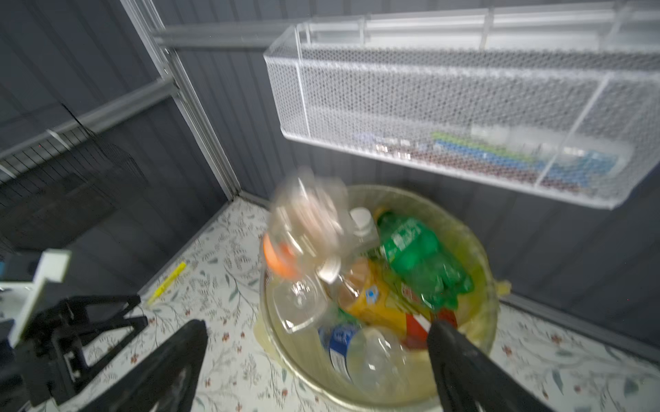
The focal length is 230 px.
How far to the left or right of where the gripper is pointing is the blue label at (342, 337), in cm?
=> Right 2.3 cm.
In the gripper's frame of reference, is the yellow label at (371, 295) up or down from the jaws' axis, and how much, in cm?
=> Down 11.4 cm.
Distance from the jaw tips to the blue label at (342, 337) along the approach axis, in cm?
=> 10.4 cm.
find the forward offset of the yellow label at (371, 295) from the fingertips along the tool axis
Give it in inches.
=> 4.9 in.
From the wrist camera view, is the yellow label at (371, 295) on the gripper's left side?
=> No.
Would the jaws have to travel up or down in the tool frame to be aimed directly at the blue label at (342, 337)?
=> Down.
